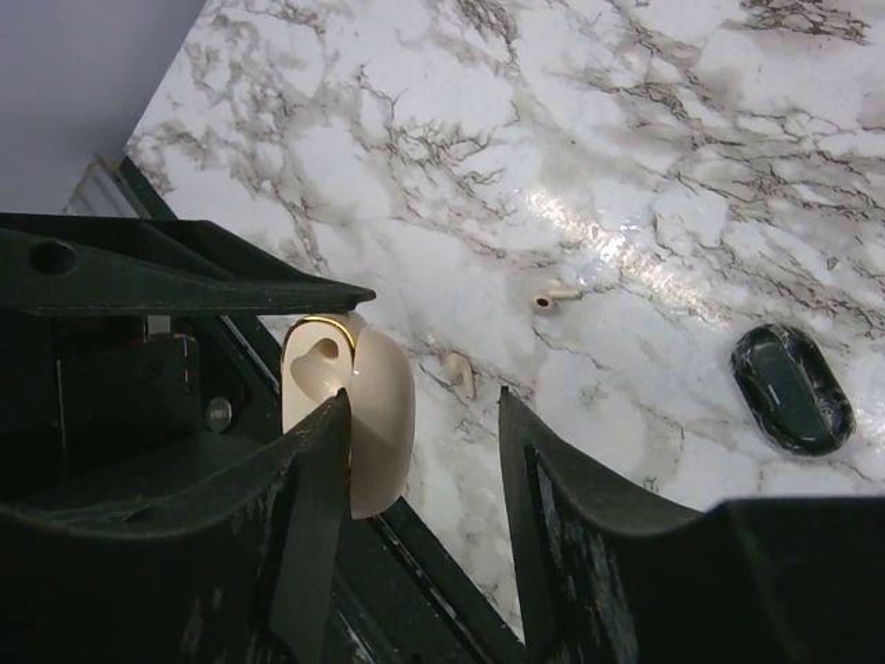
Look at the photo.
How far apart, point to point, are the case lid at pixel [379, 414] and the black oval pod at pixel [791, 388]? 21 centimetres
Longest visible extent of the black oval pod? 7 centimetres
